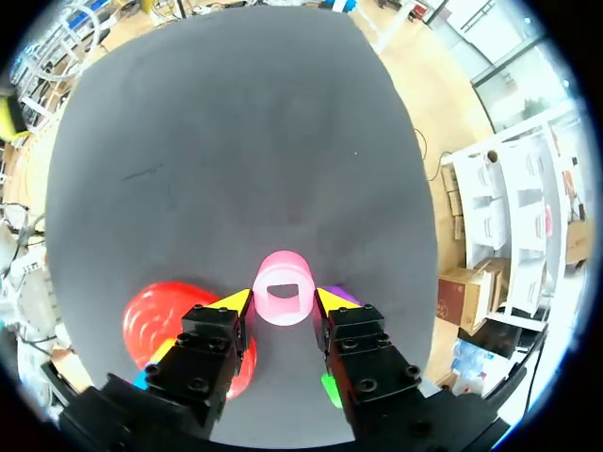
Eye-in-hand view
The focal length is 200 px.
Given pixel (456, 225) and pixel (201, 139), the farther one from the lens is pixel (456, 225).
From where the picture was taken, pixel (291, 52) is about 8.2in away.
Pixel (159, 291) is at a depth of 6.4in.
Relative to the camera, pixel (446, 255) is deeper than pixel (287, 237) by 33.1in.
